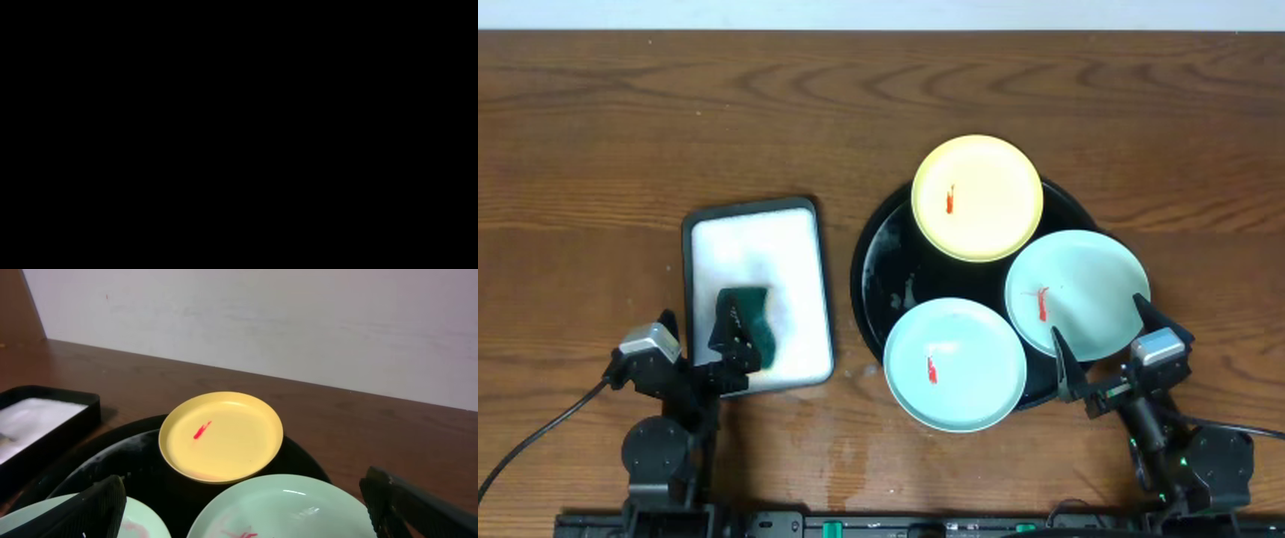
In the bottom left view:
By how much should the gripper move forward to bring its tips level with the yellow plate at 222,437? 24.3 cm
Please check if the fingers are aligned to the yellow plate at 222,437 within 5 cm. no
